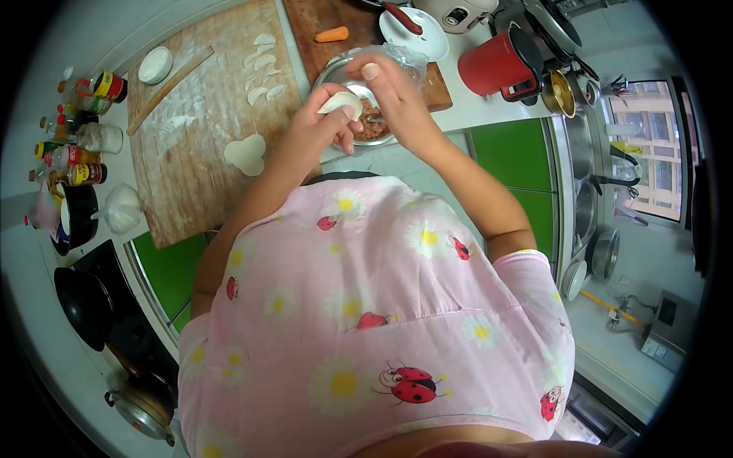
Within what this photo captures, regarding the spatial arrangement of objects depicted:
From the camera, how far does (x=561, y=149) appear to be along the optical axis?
64.5 centimetres

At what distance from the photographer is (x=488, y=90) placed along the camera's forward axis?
0.518m

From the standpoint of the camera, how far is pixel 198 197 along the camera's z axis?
44.7 cm

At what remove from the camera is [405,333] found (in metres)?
0.168

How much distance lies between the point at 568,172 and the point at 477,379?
3.410 feet

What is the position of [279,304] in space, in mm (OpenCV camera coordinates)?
(-65, 77, 191)

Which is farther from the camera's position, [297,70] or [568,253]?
[568,253]

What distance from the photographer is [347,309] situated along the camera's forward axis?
196 millimetres

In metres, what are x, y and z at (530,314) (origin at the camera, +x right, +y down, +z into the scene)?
(0.169, 0.092, 0.162)

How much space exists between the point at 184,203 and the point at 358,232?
1.415 ft

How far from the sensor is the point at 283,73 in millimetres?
440

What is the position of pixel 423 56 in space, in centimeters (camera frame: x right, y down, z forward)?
(13.9, -32.0, 36.8)

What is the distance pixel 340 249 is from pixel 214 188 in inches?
14.34

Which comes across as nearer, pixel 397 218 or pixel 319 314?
pixel 319 314

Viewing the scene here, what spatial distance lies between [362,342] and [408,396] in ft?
0.191

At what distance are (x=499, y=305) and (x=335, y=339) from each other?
0.511 feet

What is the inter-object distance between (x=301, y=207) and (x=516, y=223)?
1.011 feet

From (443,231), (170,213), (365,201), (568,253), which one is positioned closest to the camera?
(443,231)

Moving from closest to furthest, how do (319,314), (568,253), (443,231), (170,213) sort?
(319,314) < (443,231) < (170,213) < (568,253)

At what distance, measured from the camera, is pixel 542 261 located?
0.716 feet

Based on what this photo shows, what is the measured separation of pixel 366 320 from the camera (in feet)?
0.590

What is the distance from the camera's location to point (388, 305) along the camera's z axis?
197 millimetres

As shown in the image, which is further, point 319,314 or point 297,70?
point 297,70
